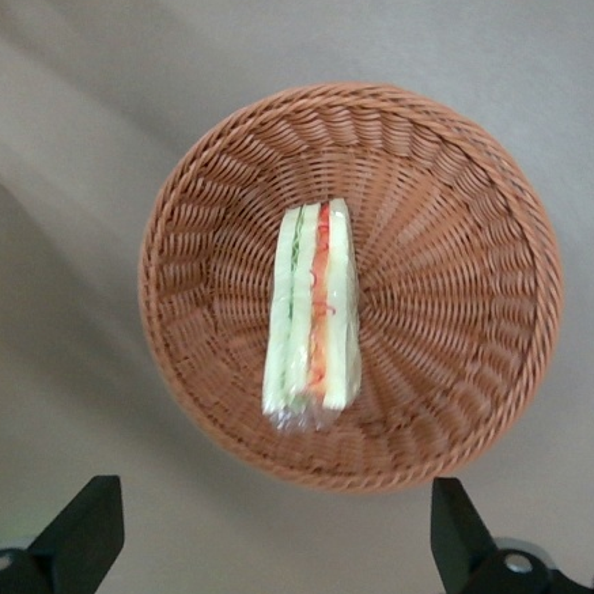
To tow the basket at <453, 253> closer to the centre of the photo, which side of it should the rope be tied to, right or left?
left
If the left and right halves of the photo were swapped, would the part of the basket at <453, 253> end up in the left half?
yes
